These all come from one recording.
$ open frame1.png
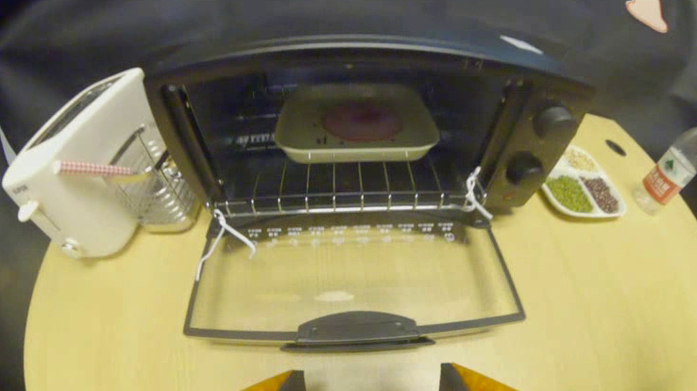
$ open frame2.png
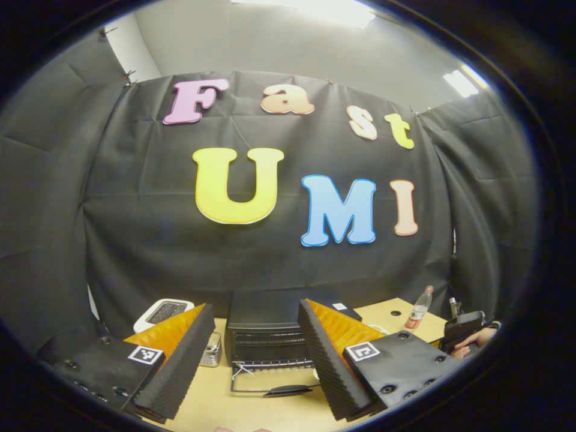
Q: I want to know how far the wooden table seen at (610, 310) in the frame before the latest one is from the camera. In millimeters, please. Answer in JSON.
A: {"result_mm": 213}
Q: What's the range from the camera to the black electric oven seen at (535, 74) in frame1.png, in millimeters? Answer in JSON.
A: {"result_mm": 177}
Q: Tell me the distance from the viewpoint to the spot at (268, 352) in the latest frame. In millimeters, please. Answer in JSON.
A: {"result_mm": 391}
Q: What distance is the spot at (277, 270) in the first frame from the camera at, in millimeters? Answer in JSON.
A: {"result_mm": 264}
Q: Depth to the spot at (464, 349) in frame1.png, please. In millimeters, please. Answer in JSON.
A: {"result_mm": 206}
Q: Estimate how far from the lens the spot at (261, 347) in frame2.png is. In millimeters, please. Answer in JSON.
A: {"result_mm": 386}
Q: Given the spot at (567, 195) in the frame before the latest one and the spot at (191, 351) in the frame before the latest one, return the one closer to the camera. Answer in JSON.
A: {"result": "spot at (191, 351) in the frame before the latest one"}
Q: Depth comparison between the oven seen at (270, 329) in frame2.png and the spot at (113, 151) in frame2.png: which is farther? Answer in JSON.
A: {"result": "spot at (113, 151) in frame2.png"}
